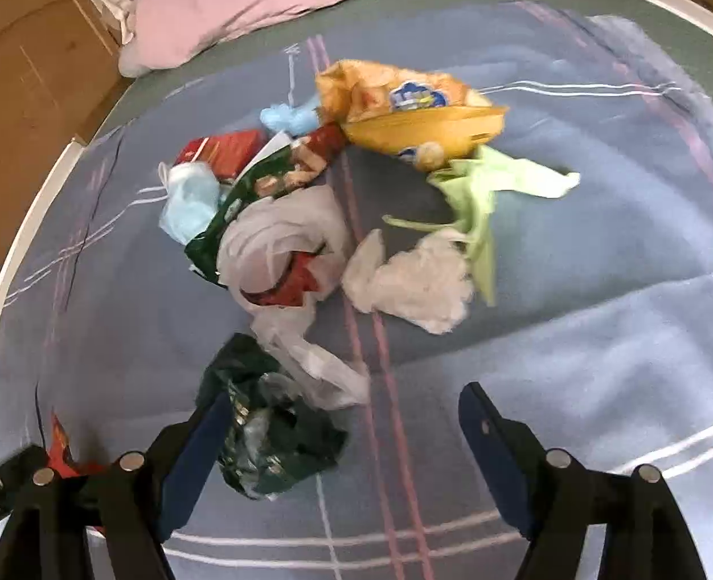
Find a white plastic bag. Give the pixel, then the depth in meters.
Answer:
[278,245], 0.174 meters

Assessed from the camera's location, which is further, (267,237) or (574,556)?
(267,237)

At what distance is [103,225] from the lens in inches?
12.74

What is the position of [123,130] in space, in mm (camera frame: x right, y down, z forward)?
(-398, -277, 460)

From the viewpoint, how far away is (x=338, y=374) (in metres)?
0.156

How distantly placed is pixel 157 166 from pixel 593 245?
427 mm

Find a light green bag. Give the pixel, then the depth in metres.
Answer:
(477, 194), 0.180 metres

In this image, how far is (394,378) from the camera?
6.84 inches

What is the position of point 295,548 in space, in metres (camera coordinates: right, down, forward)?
(-0.030, 0.132, 0.142)

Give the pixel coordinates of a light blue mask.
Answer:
[187,200]

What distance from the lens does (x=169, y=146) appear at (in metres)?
0.360

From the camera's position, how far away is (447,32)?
1.114 feet

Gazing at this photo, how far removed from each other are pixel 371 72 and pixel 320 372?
0.179 m

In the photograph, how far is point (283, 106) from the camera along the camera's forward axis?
283 mm

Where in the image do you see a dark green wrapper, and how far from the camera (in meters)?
(267, 429), 0.132 meters

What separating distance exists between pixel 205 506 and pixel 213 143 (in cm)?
29.3

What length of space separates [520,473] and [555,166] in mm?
219

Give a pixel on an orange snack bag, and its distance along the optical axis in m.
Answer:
(409, 103), 0.188 m

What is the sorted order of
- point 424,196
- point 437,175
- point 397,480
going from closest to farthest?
point 397,480 < point 437,175 < point 424,196

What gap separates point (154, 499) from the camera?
59mm

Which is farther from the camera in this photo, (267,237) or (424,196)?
(424,196)

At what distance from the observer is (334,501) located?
0.494 ft
